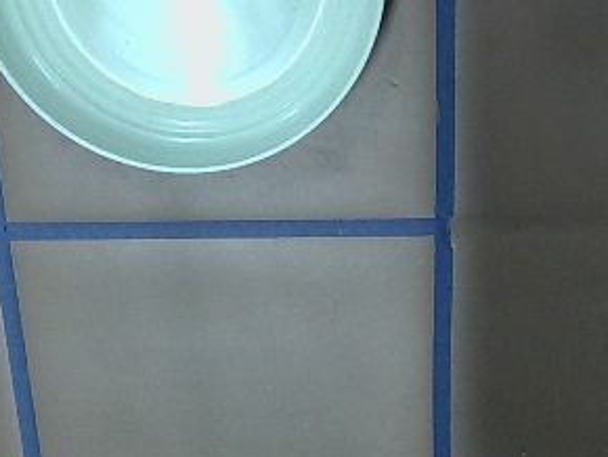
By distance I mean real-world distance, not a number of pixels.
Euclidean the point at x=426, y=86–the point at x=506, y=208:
79 mm
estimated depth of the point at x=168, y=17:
493 mm
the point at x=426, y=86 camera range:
495 mm
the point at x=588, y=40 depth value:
480 mm
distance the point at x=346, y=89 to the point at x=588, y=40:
126 mm
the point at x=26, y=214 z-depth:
538 mm
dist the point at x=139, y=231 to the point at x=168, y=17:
117 mm
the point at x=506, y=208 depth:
512 mm
